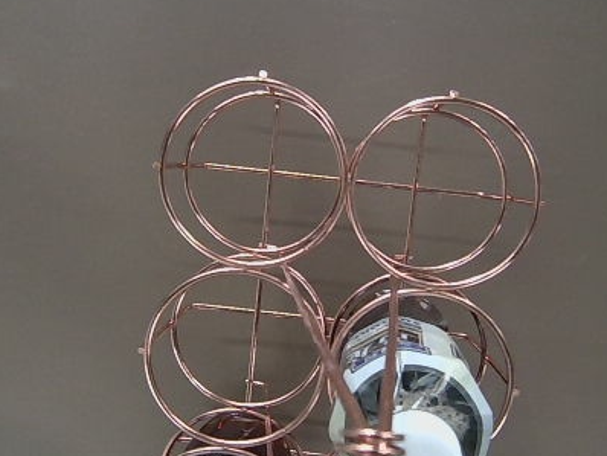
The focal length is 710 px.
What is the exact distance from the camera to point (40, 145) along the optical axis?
0.480 m

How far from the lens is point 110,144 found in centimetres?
47.9

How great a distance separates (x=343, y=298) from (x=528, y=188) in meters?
0.140

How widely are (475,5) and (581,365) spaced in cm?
24.4

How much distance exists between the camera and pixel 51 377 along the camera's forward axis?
18.80 inches

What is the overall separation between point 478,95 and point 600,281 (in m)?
0.144

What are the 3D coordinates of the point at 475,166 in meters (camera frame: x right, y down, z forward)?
(0.112, -0.040, 0.468)

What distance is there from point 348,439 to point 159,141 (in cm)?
26.8

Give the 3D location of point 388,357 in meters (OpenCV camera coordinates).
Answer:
(0.036, 0.055, 0.298)

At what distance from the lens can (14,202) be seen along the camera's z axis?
481 millimetres

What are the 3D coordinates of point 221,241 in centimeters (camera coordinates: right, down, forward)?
(-5.3, 0.9, 46.3)

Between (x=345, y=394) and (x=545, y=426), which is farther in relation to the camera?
(x=545, y=426)

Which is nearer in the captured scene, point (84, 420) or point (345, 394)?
point (345, 394)

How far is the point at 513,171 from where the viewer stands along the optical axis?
46.7 cm

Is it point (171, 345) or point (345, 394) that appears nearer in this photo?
point (345, 394)

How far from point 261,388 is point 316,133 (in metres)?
0.174

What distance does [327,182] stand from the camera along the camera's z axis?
472mm

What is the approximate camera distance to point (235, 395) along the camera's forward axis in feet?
1.549

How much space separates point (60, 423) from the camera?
1.564 feet

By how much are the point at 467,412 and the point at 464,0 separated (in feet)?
0.954

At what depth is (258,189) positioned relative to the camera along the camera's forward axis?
1.556 feet
